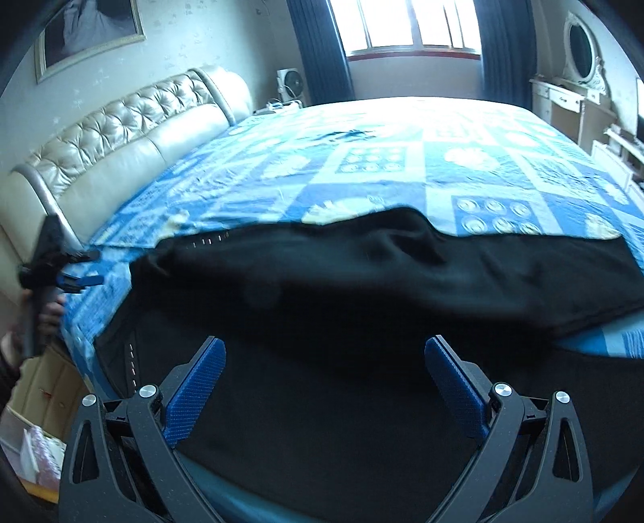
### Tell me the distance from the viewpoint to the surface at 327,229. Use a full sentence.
The surface at 327,229 is at a depth of 11.9 inches.

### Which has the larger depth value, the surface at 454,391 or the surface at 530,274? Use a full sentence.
Comparing the surface at 530,274 and the surface at 454,391, the more distant object is the surface at 530,274.

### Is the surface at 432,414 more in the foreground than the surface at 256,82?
Yes

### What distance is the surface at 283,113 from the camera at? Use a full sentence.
From the viewpoint of this photo, the surface at 283,113 is 50.4 inches away.

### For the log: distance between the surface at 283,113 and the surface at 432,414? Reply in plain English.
Straight-line distance, the surface at 283,113 to the surface at 432,414: 62.7 inches.

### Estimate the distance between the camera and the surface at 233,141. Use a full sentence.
The distance from the camera to the surface at 233,141 comes out to 37.7 inches.

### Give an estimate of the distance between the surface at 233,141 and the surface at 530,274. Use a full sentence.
From the surface at 233,141 to the surface at 530,274 it is 45.4 inches.

